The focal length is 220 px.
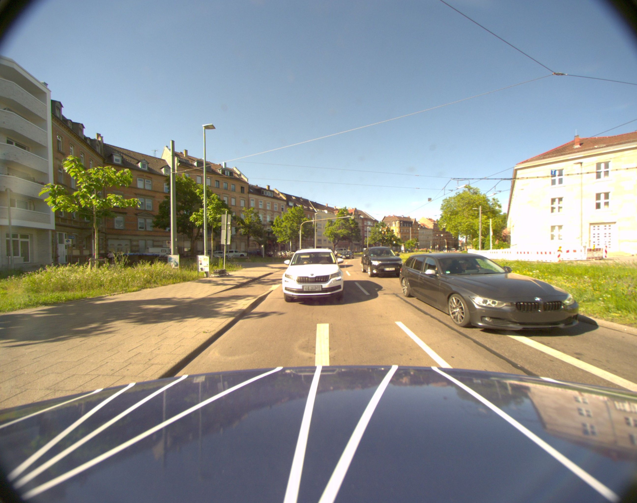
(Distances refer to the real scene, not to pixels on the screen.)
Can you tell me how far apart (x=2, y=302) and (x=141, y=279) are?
3399 mm

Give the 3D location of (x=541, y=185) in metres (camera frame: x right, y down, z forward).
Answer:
(28.90, -8.89, 29.19)

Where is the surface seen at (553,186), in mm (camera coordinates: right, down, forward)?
(29772, -8672, 28554)

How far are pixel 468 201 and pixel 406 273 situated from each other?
58754 millimetres

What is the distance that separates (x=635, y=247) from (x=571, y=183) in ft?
30.4

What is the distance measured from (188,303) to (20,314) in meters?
3.59

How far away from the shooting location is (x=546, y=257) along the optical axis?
19013mm

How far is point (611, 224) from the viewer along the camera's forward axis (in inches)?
1018

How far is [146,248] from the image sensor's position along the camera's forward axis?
3795cm

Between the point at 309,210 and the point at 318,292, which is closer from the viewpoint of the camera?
the point at 318,292

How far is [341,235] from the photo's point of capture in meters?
57.5

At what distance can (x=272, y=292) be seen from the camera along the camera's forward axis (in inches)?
368

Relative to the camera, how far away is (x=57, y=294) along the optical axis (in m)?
7.49

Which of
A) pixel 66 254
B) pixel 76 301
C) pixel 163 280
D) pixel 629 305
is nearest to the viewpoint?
pixel 629 305

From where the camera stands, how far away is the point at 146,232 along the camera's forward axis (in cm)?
3973

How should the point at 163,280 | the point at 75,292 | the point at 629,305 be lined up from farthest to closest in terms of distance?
the point at 163,280
the point at 75,292
the point at 629,305

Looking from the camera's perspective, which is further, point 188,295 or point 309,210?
point 309,210

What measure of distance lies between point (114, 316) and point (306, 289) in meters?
4.72

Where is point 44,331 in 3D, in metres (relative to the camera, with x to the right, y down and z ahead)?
(-5.48, 1.54, 4.46)

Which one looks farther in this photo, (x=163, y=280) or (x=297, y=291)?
(x=163, y=280)

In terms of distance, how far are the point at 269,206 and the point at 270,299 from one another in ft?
187

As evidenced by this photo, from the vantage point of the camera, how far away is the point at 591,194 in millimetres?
26554

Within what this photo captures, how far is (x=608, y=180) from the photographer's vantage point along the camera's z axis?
84.2 feet
